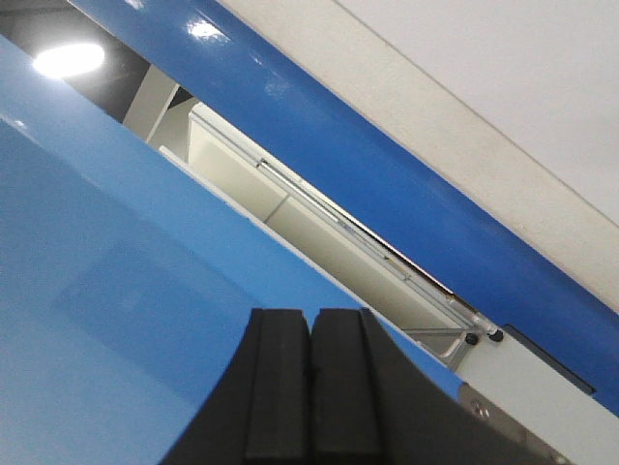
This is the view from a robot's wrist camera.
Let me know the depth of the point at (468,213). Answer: about 26.1 centimeters
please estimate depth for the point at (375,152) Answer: about 26.5 centimeters
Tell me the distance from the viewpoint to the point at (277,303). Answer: about 25.4 centimeters
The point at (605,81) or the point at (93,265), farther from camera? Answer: the point at (93,265)
